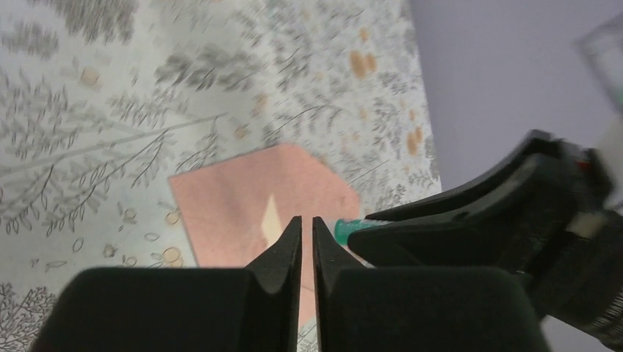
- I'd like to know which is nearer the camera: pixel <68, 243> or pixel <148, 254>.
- Pixel <68, 243>
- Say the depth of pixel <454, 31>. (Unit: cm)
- Roughly 61.5 cm
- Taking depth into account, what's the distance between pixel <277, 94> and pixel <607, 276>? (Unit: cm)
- Roughly 25.9 cm
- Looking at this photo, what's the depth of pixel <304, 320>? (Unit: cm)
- Roughly 29.4 cm
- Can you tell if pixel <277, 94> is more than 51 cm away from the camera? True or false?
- False
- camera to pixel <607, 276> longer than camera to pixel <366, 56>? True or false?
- False
